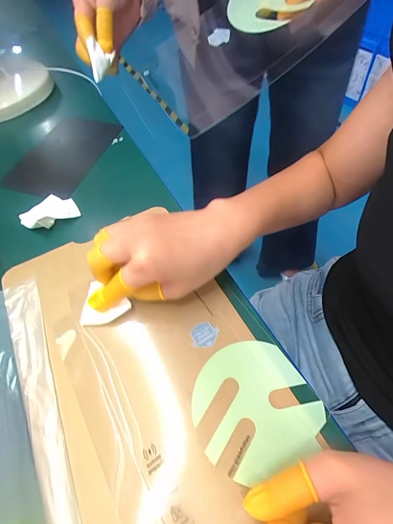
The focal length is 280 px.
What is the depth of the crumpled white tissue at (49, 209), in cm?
32.4
